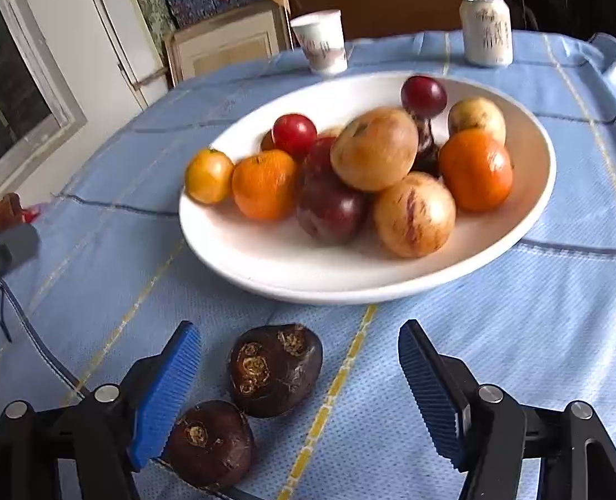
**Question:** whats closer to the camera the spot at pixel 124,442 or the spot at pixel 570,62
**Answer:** The spot at pixel 124,442

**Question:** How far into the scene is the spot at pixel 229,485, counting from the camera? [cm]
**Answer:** 11.6 cm

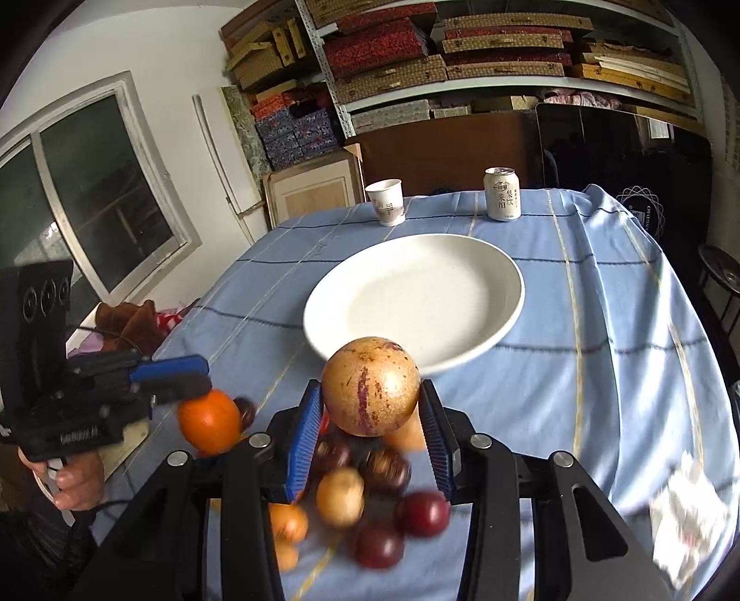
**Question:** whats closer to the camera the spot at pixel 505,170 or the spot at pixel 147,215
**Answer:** The spot at pixel 505,170

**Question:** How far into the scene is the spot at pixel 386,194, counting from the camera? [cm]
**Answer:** 51.1 cm

